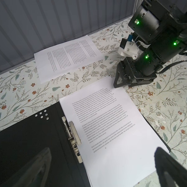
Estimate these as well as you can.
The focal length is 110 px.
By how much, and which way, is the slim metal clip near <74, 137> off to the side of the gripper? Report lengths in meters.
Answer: 0.08 m left
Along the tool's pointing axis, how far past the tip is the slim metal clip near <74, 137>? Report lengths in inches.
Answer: about 6 in
